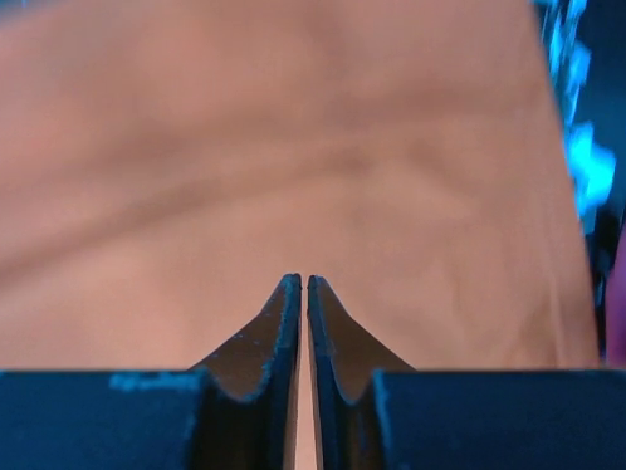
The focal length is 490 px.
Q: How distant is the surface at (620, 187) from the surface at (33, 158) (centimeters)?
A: 26 centimeters
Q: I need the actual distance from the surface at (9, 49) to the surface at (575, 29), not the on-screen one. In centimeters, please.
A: 24 centimeters
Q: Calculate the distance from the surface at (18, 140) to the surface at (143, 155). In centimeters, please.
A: 6 centimeters
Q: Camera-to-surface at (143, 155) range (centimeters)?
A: 22 centimeters
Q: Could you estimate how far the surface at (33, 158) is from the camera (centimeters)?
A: 22 centimeters
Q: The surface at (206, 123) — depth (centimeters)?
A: 21 centimeters
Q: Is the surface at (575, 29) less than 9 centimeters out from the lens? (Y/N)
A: N
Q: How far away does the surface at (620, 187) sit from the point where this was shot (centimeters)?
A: 22 centimeters
